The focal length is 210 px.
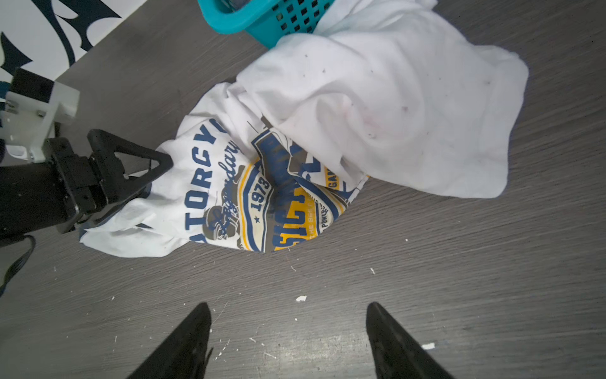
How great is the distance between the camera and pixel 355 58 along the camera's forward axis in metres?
0.16

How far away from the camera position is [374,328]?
0.279 ft

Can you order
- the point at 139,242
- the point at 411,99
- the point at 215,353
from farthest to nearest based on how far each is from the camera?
the point at 139,242, the point at 215,353, the point at 411,99

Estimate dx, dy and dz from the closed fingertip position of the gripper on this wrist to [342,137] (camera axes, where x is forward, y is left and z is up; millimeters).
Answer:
(79, -42, 90)

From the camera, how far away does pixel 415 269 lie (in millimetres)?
196

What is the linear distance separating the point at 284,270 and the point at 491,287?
18.8 cm

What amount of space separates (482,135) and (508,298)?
4.92 inches

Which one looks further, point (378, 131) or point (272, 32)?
point (272, 32)

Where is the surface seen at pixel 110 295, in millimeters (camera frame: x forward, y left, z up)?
(354, 305, -166)

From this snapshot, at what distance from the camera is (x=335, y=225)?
0.23 meters

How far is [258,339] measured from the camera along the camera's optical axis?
248mm

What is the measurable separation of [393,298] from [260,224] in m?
0.14

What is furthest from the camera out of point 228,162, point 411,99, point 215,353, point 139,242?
point 139,242

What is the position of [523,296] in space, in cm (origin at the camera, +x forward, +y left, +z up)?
(16.8, -18.3, -7.9)

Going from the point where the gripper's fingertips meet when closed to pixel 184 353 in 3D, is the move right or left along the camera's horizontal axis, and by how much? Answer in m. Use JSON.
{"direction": "left", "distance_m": 0.035}

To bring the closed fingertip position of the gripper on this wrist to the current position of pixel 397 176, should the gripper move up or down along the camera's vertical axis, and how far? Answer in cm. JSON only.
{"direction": "up", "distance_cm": 6.1}

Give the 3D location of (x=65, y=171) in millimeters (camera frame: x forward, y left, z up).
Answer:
(171, 183, 14)

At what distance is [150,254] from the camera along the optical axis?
0.31m

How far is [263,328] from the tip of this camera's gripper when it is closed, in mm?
186

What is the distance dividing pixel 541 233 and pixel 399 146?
5.04 inches

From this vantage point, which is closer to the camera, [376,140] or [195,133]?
[376,140]

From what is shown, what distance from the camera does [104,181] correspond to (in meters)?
0.18

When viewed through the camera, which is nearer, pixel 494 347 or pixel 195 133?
pixel 494 347

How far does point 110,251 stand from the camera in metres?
0.33

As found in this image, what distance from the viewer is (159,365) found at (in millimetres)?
61

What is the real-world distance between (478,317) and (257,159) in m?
0.24

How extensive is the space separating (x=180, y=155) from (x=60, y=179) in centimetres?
10.1
